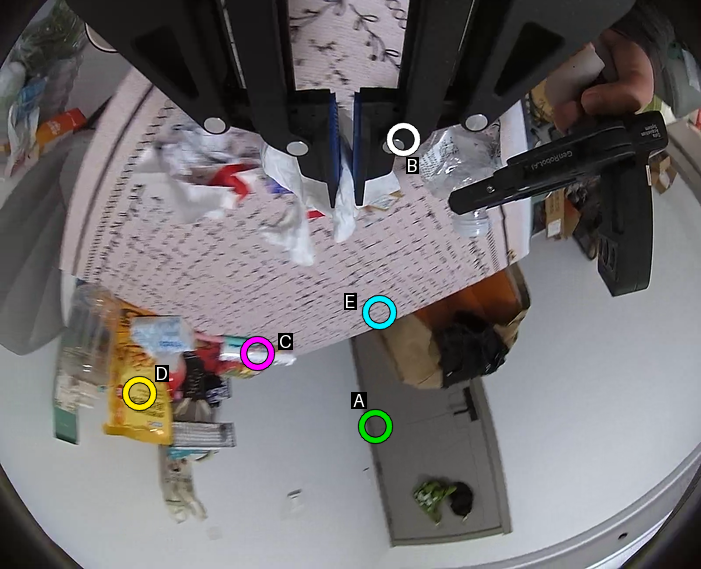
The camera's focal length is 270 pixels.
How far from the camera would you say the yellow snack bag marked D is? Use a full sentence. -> Seen from the camera, the yellow snack bag marked D lies at a depth of 0.459 m.
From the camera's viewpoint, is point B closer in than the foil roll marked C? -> yes
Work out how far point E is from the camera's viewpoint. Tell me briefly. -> Point E sits 0.606 m from the camera.
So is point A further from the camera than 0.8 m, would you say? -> yes
